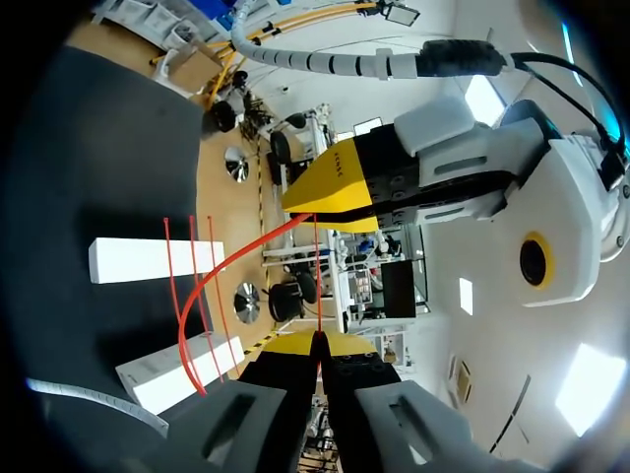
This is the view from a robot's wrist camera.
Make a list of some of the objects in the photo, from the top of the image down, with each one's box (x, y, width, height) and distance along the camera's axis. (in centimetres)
1. white desk: [263, 117, 86, 215]; 190.8 cm
2. black monitor: [381, 260, 34, 58]; 202.9 cm
3. black office chair: [268, 271, 49, 51]; 167.3 cm

